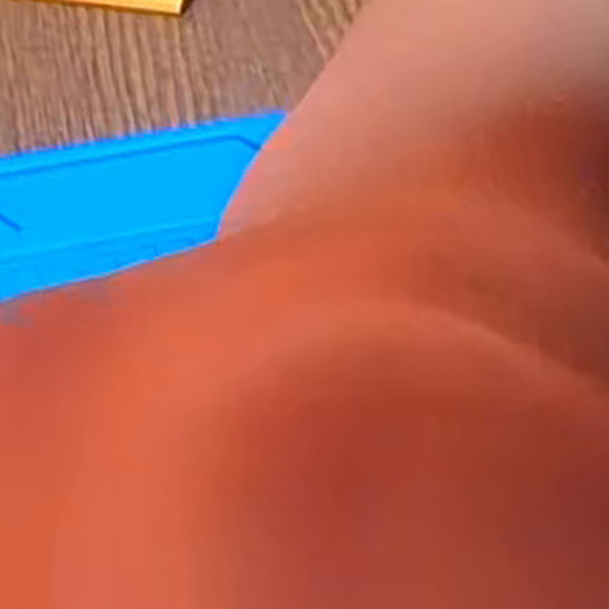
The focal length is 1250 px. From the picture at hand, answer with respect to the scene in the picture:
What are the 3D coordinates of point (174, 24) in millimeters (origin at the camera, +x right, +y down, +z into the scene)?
(-34, -74, 330)

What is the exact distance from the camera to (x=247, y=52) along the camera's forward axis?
318mm

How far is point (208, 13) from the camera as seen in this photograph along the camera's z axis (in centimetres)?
33.5

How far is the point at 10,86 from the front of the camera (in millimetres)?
310

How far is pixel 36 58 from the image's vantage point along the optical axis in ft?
1.048

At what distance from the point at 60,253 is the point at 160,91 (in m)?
0.070

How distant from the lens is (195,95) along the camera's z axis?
0.309m

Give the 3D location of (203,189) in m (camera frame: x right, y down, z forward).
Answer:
(-0.022, -0.025, 0.271)

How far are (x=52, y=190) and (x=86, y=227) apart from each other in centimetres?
1.7

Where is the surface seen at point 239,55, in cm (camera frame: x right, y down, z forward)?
(-1.7, -6.3, 31.9)

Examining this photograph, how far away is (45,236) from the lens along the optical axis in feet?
0.851

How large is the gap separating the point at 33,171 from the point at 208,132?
0.040 metres

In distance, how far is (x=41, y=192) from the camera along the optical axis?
271mm

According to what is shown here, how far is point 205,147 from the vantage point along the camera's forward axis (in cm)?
28.3

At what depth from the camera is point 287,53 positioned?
1.052 feet

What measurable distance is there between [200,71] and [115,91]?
2.2 centimetres
